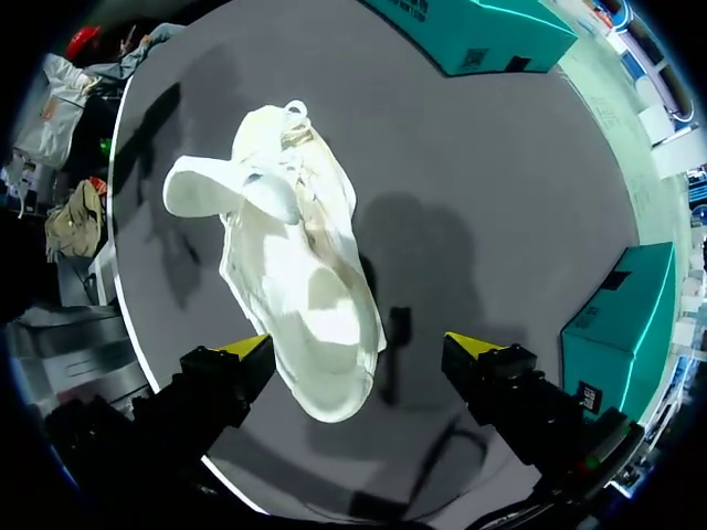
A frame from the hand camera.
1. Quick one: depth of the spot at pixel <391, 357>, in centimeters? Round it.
23 cm.
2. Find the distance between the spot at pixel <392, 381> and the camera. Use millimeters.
230 mm.
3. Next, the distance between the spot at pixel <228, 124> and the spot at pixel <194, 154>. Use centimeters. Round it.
6 cm.
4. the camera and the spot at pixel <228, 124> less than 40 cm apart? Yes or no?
Yes.
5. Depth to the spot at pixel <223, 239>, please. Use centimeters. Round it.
24 cm.
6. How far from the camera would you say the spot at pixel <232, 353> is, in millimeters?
71 mm.
